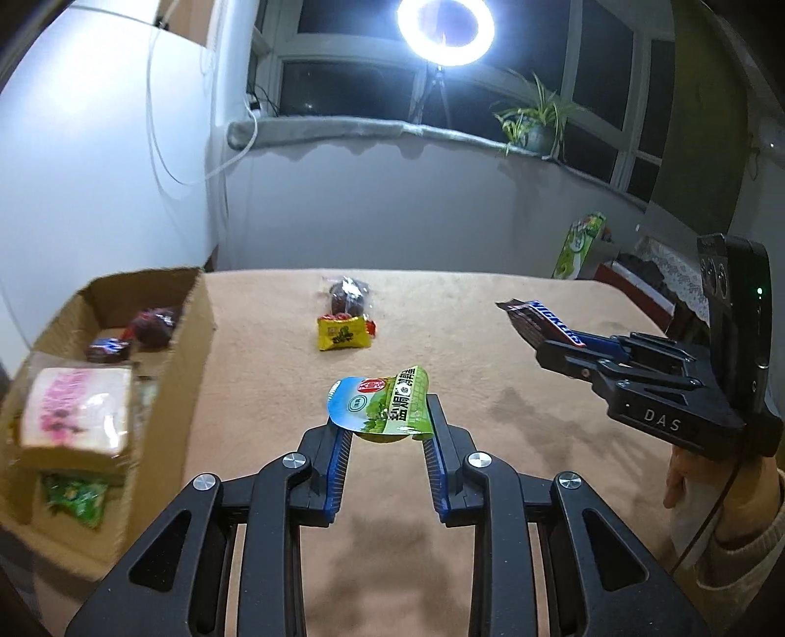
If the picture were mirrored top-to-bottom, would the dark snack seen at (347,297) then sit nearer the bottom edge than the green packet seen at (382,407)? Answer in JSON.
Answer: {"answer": "yes"}
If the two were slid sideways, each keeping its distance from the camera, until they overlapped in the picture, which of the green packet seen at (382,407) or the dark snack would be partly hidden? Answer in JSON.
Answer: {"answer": "the dark snack"}
